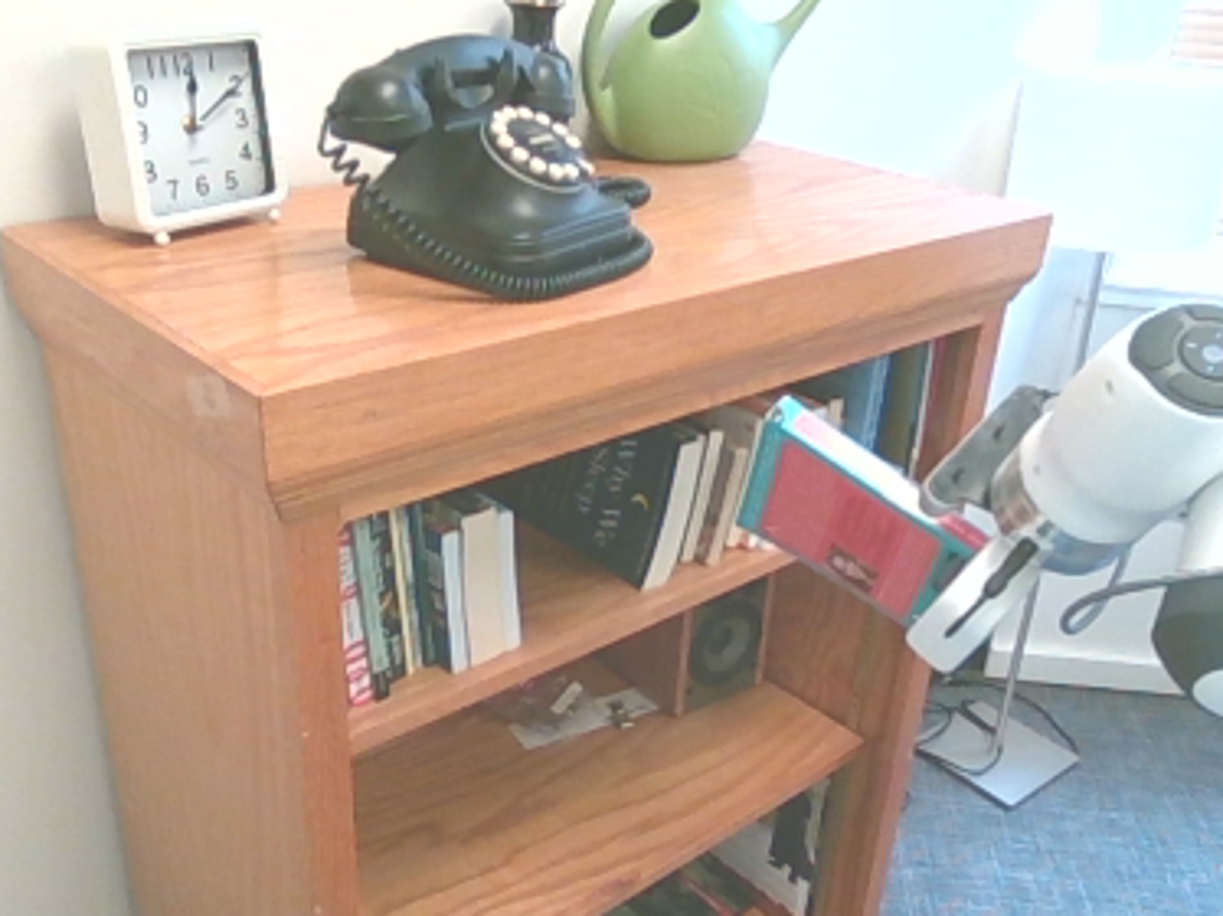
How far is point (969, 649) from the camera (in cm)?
78.3
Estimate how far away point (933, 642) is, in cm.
80.2
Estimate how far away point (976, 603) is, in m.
0.753
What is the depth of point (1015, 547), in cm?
76.6
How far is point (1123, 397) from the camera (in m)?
0.645
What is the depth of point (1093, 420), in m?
0.665
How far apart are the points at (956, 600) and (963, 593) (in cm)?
0.5
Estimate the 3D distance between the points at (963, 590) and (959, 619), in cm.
2.2
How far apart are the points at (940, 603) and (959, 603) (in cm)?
1.2
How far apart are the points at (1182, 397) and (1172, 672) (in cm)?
14.0
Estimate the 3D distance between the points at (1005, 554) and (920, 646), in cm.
7.8
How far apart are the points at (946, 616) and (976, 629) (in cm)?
1.8
